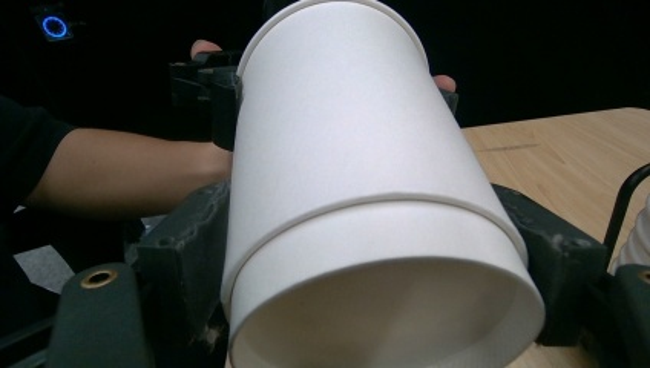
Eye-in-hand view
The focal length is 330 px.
Point (82, 204) sits 36.5 cm from the camera.
From the viewpoint of this photo, point (495, 158) is 45.9 cm away.
From the lens, point (512, 63) is about 108.7 cm away.
The camera sees point (259, 223) at a depth of 6.4 cm.
In this image, the depth of point (534, 307) is roughly 6.7 cm.
The vector from point (512, 63) to point (82, 204) has a length of 121.7 cm.
The distance from point (259, 223) to point (183, 319) is 2.7 cm.
